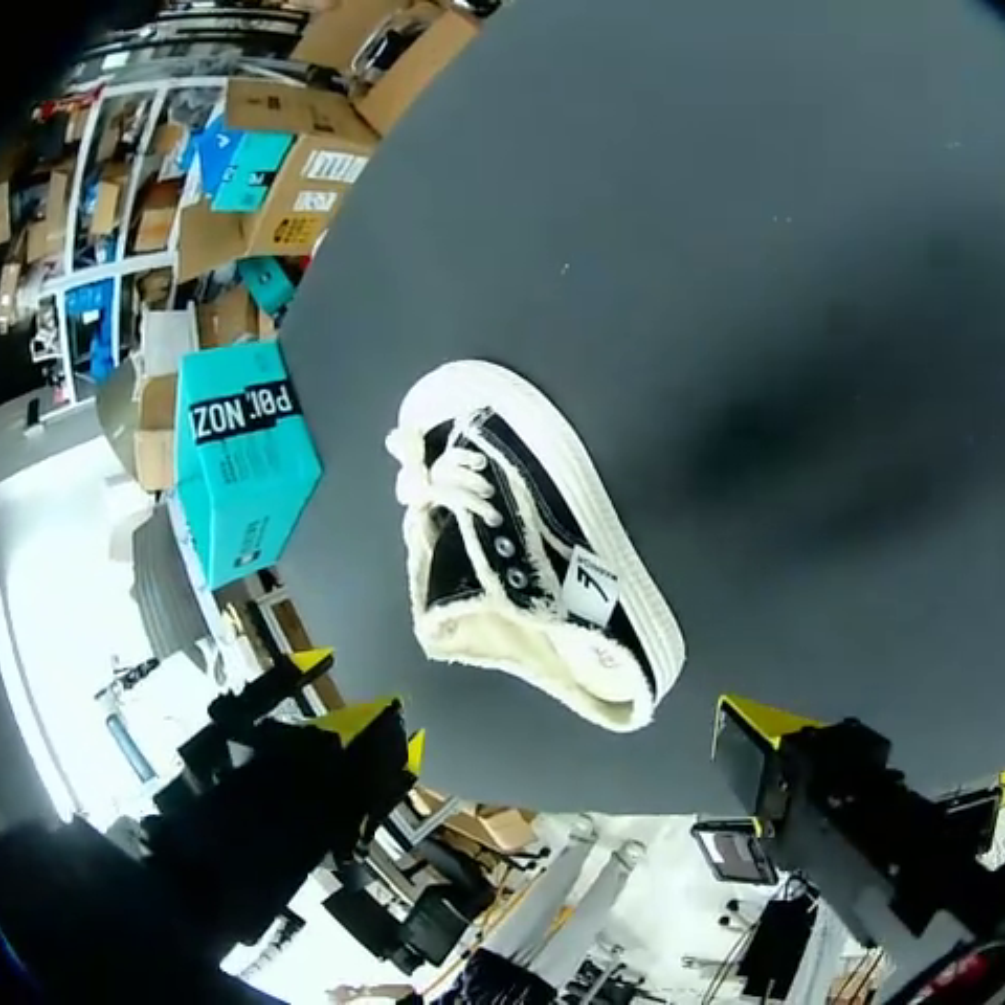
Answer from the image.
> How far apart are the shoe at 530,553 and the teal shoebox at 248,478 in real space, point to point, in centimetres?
About 37.3 centimetres, straight-line.
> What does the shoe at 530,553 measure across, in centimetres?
The shoe at 530,553: about 13.8 centimetres.
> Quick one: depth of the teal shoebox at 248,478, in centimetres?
Approximately 39.7 centimetres.
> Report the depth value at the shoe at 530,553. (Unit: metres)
Close to 0.230 metres.
